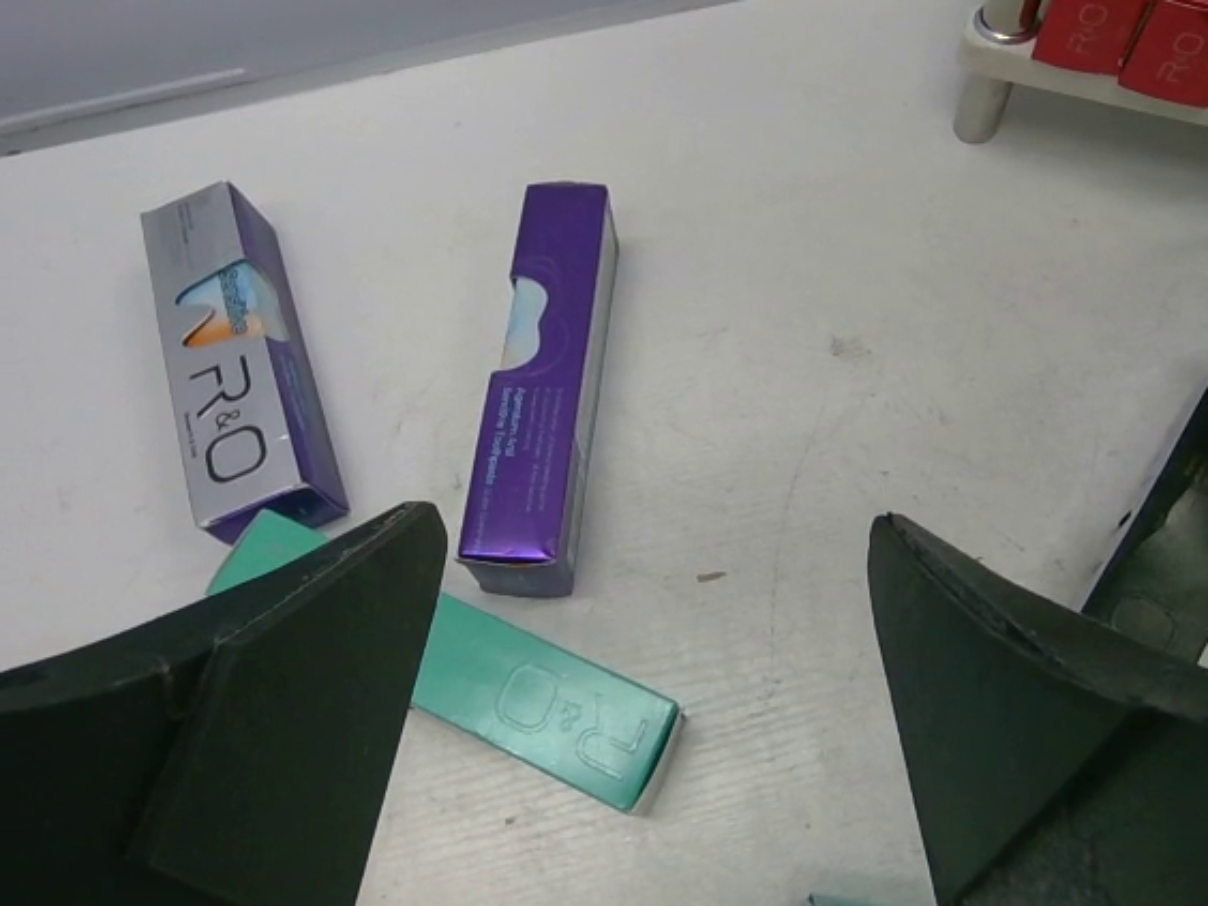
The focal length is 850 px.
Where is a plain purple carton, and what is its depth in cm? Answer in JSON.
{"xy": [542, 401], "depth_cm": 34.8}
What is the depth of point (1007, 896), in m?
0.087
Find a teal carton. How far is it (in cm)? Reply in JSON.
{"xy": [515, 692], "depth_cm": 29.7}
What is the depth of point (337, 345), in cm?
42.6
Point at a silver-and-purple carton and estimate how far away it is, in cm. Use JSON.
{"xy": [238, 365], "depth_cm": 37.5}
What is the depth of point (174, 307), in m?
0.393
